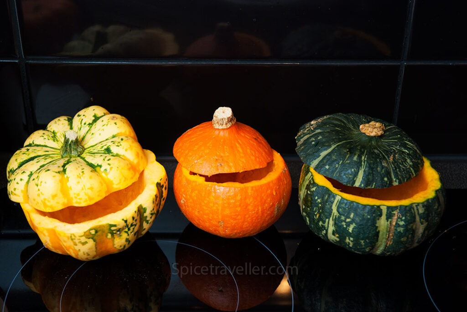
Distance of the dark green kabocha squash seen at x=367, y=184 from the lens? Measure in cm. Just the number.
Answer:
72.9
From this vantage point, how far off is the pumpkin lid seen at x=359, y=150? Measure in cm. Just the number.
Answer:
74.6
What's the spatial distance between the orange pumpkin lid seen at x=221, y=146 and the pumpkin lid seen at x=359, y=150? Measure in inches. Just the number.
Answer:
5.6
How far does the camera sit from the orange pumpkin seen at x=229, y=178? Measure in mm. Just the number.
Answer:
823
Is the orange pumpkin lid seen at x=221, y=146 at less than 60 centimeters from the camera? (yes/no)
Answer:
no
